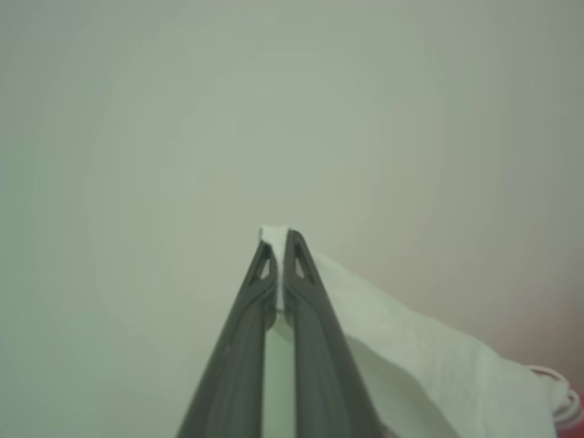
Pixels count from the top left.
Prompt: What's the camera depth reading for the surface at (154,39)?
Response: around 11.1 inches

Prompt: Where along the depth axis is the surface at (97,150), counting from the camera?
Response: around 10.3 inches

Prompt: Report the depth value at the surface at (152,392).
Response: around 8.1 inches

Prompt: depth from camera for the surface at (175,348)
Response: around 8.6 inches

Prompt: How far does the camera sit from the surface at (135,179)?
Response: around 10.6 inches

Prompt: How far into the scene is the surface at (310,55), counting from the camera?
Response: around 12.9 inches

